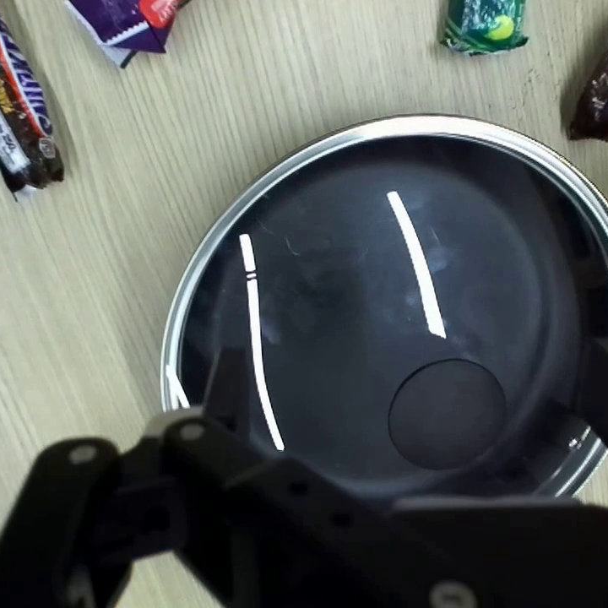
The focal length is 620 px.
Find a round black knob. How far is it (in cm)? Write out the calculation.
Pixel: (447, 413)
Endpoints: (396, 448), (498, 382)
Size in the image = sqrt((498 - 396)**2 + (448 - 382)**2) = 121 px
Real size ~ 5.8 cm
Distance from the camera = focal length * real size / size in the image = 620 * 5.8 / 121 = 29.7 cm
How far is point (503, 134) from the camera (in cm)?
32.0
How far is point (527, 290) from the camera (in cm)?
40.6
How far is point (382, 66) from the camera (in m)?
0.360
